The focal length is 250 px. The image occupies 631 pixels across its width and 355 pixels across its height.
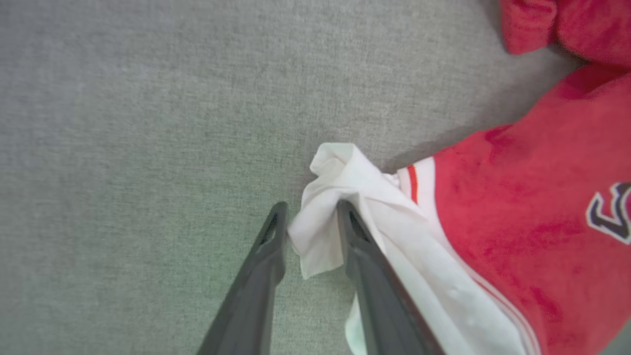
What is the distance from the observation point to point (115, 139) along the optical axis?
131mm

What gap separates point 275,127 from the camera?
0.134 m

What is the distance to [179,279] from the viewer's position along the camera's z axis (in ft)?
0.449

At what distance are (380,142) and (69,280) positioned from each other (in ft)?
0.636

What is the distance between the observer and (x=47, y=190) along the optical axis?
131mm

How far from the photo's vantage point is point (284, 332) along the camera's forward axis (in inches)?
5.73

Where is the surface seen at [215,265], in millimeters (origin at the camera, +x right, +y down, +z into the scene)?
(-56, 50, 137)

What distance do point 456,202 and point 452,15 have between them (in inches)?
4.44

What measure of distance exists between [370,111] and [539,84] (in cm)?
11.0

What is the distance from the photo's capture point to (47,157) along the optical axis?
0.130 meters

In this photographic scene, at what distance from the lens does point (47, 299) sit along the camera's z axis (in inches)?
5.26

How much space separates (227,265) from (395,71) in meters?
0.145

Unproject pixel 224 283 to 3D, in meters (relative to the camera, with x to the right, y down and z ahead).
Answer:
(-0.052, 0.060, 0.139)

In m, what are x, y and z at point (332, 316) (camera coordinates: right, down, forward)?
(0.010, 0.084, 0.146)

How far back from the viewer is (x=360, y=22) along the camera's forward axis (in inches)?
5.32

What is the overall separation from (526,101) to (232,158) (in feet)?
0.583

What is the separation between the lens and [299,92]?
13.4 centimetres

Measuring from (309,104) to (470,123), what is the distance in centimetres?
9.5
